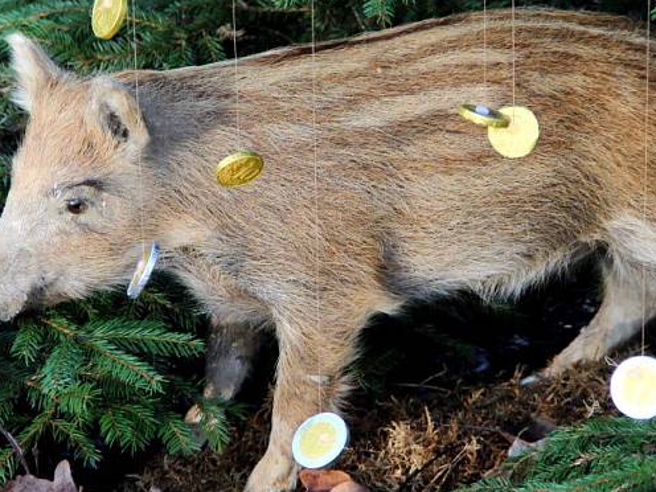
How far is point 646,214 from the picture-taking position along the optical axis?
3484mm

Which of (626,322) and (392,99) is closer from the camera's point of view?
(392,99)

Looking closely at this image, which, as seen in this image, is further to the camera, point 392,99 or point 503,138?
point 392,99

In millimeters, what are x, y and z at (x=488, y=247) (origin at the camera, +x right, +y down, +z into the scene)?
(451, 5, 3480)

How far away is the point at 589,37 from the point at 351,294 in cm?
98

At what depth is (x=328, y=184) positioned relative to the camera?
10.9ft

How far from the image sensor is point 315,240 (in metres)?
3.32

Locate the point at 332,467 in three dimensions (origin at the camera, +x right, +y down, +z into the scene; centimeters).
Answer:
(1, 62, 348)

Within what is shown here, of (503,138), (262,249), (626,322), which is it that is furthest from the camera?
(626,322)

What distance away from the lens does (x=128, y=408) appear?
3.41 metres

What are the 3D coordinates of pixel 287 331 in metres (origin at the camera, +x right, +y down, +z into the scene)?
(-0.11, 0.23, 3.39)

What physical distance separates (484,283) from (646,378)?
1014mm

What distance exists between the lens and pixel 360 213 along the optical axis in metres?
3.34

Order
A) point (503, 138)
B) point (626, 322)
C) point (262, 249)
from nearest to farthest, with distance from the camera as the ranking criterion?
point (503, 138), point (262, 249), point (626, 322)

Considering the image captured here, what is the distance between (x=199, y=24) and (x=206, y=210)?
946 millimetres

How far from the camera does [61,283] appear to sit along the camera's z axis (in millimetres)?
3226

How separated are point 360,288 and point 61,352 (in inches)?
32.0

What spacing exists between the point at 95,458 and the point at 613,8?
2.17 m

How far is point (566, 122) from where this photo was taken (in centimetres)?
339

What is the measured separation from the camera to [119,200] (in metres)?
3.23

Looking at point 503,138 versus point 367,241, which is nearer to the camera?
point 503,138

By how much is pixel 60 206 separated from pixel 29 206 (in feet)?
0.25

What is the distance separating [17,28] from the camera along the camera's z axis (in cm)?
395
